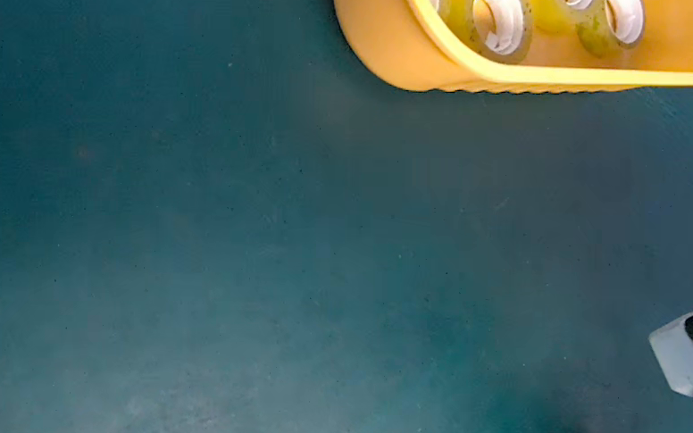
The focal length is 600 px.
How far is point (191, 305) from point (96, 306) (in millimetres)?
33

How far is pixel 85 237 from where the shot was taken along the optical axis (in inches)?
8.06

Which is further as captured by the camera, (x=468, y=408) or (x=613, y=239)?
(x=613, y=239)

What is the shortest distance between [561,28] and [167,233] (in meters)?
0.23

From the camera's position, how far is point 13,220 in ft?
0.63

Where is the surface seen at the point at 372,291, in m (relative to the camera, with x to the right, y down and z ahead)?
(0.011, 0.031, 0.265)

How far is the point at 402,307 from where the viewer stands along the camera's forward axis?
274mm

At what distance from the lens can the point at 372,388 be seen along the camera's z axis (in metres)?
0.26

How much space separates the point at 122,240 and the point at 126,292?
17 millimetres

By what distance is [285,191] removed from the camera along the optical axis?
0.803 feet

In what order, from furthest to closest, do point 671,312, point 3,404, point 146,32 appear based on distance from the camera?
1. point 671,312
2. point 146,32
3. point 3,404

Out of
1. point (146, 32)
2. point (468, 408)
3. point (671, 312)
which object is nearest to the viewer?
point (146, 32)

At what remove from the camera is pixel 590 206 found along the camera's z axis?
34.7 centimetres

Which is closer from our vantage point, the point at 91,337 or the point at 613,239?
the point at 91,337

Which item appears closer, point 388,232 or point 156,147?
point 156,147

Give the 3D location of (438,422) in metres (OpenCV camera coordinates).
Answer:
(0.042, 0.088, 0.282)

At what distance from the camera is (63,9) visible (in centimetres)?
20.2

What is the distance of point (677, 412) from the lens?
0.38m

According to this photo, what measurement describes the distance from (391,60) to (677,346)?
16.9cm

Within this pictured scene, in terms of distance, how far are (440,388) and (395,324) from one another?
39 millimetres

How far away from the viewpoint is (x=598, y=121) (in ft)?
1.17

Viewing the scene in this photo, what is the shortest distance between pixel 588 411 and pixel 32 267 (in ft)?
0.94

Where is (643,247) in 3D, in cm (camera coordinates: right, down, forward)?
(18.1, 1.7, 37.1)
